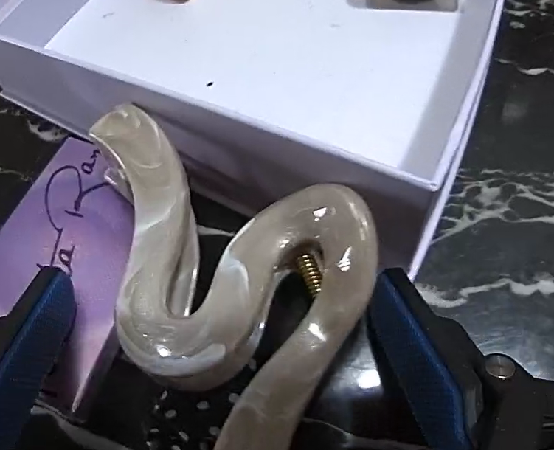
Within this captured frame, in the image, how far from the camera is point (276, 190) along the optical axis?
12.7 cm

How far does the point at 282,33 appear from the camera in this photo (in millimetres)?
189

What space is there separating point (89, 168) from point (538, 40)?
7.74 inches

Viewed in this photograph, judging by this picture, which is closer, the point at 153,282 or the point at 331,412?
the point at 153,282

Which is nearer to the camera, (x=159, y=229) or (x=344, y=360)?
(x=159, y=229)

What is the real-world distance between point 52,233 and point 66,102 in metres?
0.058

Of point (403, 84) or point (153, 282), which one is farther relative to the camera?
point (403, 84)

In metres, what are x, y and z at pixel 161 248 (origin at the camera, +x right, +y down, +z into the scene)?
(-0.026, 0.006, 0.101)

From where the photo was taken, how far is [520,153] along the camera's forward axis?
0.151 metres

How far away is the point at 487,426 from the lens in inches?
2.71

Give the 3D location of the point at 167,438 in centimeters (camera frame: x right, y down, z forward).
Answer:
(-3.2, 6.8, 12.8)

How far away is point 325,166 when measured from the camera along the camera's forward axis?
3.98 inches

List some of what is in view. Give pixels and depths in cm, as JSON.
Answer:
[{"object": "black polka-dot cloth", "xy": [173, 440], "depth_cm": 12.8}, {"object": "purple booklet-like box", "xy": [69, 234], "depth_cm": 13.2}, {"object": "open lavender gift box", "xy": [201, 130], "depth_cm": 11.8}]

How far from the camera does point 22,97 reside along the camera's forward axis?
7.57 inches

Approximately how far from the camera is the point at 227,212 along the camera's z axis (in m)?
0.160

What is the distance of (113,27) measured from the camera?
21.2 cm

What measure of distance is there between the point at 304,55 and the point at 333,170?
0.328ft

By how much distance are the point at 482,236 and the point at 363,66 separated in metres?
0.083
